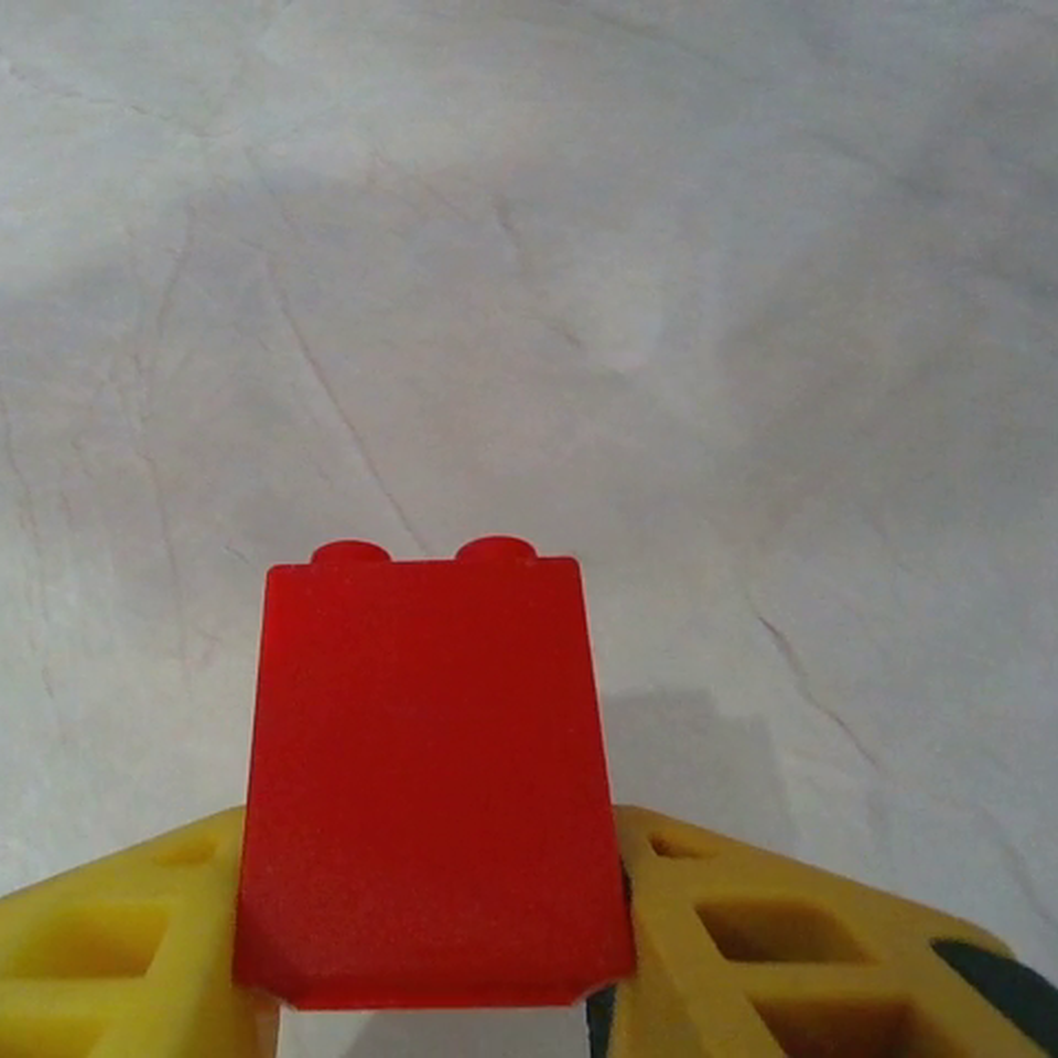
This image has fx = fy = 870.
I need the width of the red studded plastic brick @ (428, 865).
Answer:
about 3.3cm
